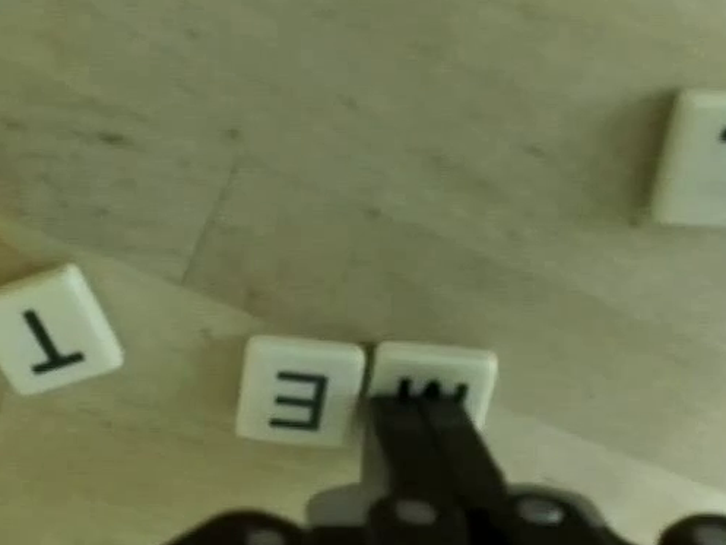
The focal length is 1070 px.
Determine whether the black-lettered tiles @ <300, 389> is positioned at a distance of less than 8.7 cm from the camera. True or false?
false
Is point <684, 490> or is point <95, 241> the farther one from the camera?
point <684, 490>
Tell me the distance from the camera to point <647, 38>.
14.8 cm
Point <209, 227> — depth?
15.7 cm
How much distance separates the camera from point <681, 266>?
16.6 cm
How far back from the lens is point <500, 379>?
17.5 cm
